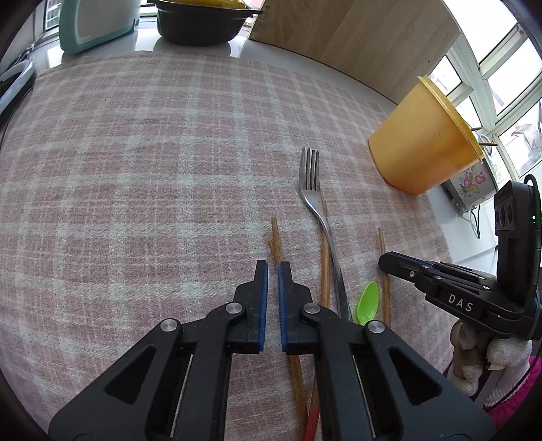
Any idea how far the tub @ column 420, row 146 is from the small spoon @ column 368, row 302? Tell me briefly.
Best guess: 188 mm.
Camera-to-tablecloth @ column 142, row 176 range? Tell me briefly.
132 mm from the camera.
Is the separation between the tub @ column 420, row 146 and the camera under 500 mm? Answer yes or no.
Yes.
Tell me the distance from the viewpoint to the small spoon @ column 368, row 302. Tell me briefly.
That's 157 mm.
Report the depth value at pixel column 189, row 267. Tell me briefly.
That's 123 mm.
